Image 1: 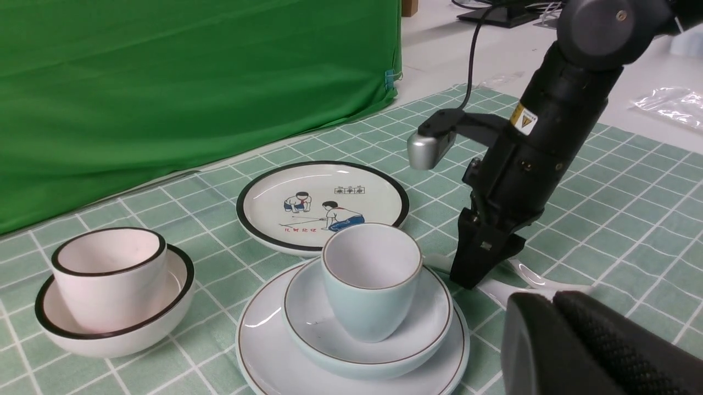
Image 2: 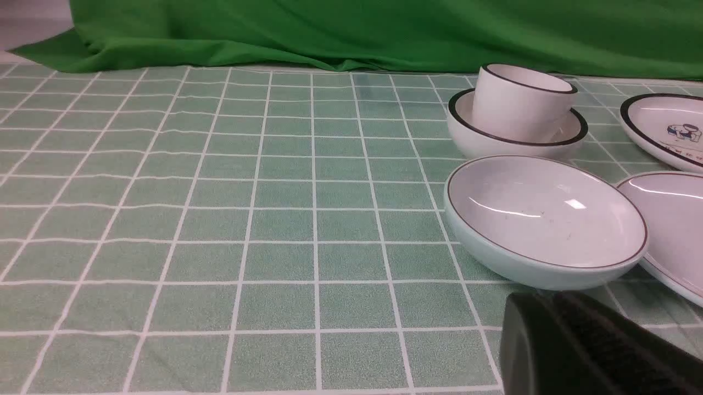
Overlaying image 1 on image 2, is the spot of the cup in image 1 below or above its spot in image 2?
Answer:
below
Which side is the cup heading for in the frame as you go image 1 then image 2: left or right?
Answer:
right
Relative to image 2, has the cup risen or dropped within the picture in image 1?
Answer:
dropped
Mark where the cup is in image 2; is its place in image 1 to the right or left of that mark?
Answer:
left
